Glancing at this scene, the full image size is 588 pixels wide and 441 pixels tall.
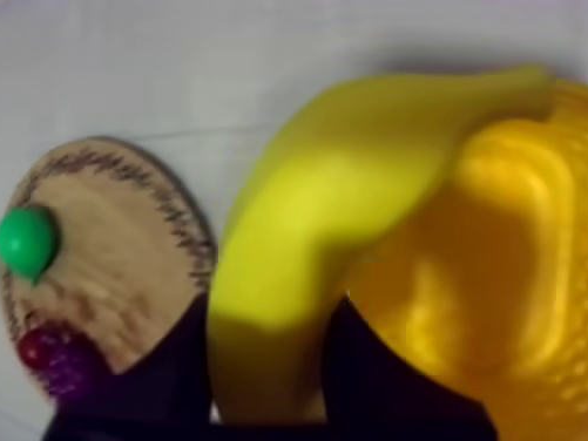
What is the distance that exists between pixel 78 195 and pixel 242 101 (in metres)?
0.190

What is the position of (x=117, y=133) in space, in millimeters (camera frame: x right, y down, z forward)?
(-162, -81, 394)

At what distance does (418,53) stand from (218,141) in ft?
0.561

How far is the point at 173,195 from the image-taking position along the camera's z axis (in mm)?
361

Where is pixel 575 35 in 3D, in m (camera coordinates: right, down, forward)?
(0.210, -0.137, 0.271)

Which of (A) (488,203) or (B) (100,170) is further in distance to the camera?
(B) (100,170)

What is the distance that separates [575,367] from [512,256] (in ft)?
0.299

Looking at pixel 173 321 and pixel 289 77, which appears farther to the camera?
pixel 173 321

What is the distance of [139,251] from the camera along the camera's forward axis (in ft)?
1.271

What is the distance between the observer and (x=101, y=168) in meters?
0.389

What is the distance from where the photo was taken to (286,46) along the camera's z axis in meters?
0.340

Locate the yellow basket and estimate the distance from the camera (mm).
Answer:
(538,293), 285 mm

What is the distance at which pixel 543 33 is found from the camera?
11.00 inches

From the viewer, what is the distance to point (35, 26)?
1.407 ft

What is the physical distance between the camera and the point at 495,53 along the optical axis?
29.2cm

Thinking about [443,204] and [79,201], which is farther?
[79,201]

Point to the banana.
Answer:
(350,199)

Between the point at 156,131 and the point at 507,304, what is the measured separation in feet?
1.033

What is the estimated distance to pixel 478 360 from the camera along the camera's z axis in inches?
11.58
